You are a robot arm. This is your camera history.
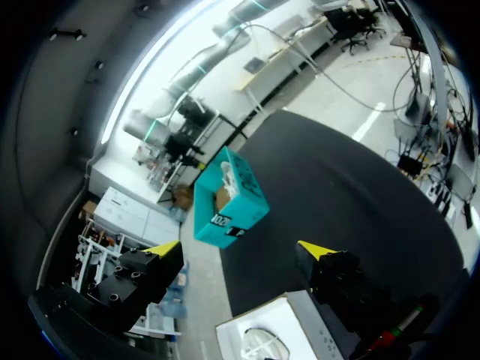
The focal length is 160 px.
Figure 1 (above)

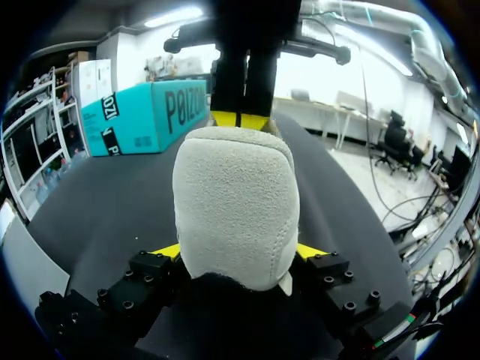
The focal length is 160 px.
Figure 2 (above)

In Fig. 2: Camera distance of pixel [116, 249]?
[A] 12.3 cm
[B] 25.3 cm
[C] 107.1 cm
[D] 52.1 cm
A
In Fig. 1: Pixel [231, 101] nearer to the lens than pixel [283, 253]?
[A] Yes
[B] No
B
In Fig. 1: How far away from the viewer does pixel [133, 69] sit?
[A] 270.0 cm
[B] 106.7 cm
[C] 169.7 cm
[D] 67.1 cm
C
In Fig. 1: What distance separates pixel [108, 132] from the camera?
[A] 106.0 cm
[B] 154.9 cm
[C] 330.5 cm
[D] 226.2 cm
D
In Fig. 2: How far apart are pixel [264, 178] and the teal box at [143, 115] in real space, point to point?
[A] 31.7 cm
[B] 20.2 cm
A
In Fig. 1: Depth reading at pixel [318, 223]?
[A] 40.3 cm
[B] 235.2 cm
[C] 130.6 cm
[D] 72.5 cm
A
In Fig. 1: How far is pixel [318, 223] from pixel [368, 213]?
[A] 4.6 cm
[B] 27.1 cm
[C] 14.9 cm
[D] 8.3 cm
C
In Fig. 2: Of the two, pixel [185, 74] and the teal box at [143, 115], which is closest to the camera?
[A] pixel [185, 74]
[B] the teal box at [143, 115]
B
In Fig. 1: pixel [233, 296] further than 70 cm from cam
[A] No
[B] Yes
A
